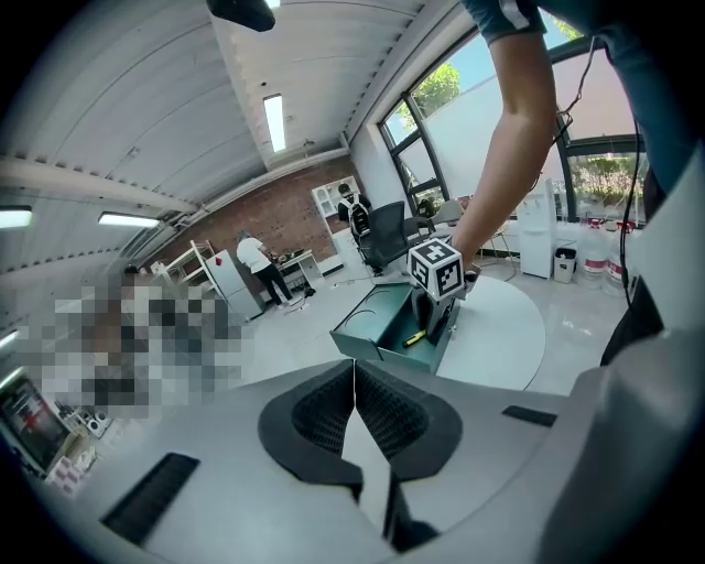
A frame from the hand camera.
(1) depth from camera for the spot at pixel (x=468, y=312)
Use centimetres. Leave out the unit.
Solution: 45.8
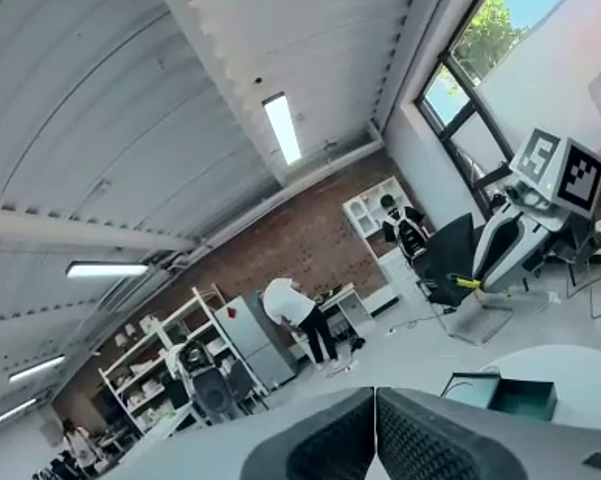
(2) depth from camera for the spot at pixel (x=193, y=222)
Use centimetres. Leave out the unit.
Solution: 450.5
